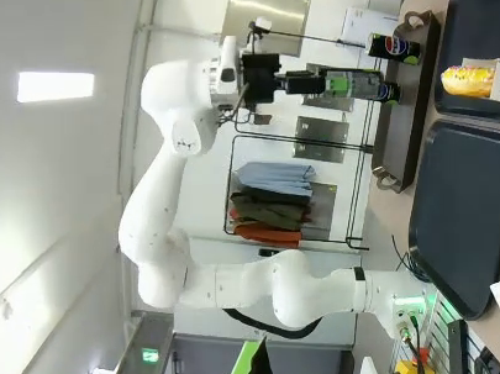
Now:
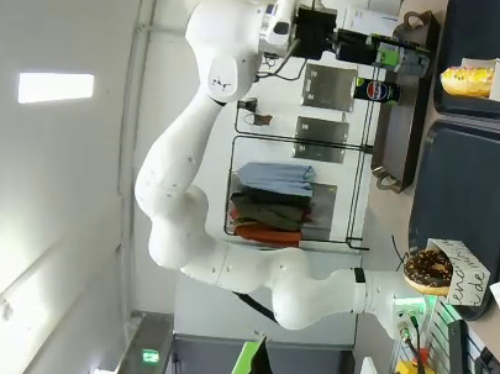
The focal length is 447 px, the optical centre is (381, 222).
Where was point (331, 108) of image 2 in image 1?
[331, 107]
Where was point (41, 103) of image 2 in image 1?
[41, 102]
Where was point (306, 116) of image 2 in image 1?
[306, 116]
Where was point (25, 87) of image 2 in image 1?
[24, 86]
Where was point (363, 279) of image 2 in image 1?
[363, 277]
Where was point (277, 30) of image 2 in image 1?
moved
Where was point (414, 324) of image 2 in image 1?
[413, 323]
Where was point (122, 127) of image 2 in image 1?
[122, 127]
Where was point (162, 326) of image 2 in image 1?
[162, 325]
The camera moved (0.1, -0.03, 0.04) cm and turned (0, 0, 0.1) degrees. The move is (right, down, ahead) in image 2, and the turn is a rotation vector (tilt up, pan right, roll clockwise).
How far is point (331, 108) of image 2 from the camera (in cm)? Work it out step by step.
Same point in image 1: (331, 107)
Lens distortion: small
Without the rotation = (331, 107) rotated by (0, 0, -0.1) degrees = (331, 107)
Disparity in y = 107 - 108 = -1 px, too small to triangulate
Depth by eye ≈ 399.6 cm
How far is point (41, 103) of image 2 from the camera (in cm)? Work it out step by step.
Same point in image 1: (41, 102)
Lens distortion: too large to triangulate
Depth by eye ≈ 222.5 cm
